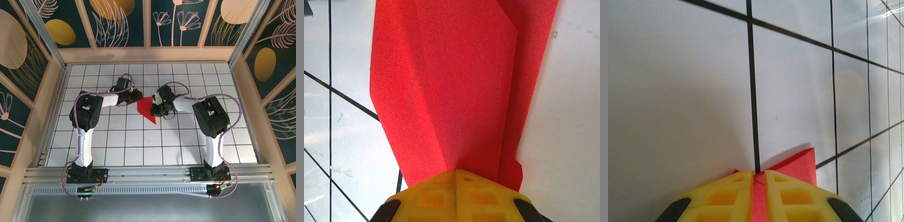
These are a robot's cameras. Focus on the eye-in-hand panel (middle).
depth to the creased sheet located at (456, 92):
8.0 centimeters
the desk located at (572, 116) depth estimate:
6.2 centimeters
3D distance between the surface at (463, 104) and the desk located at (572, 116):
4.0 centimeters
3D distance between the creased sheet located at (456, 92) and the surface at (501, 68):
2.2 centimeters
depth separation the surface at (496, 121) to the surface at (406, 73):
2.5 centimeters
real distance the surface at (517, 196) to the surface at (496, 121):
2.8 centimeters
depth at the surface at (501, 68):
6.8 centimeters
the surface at (453, 18) depth estimate:
7.4 centimeters
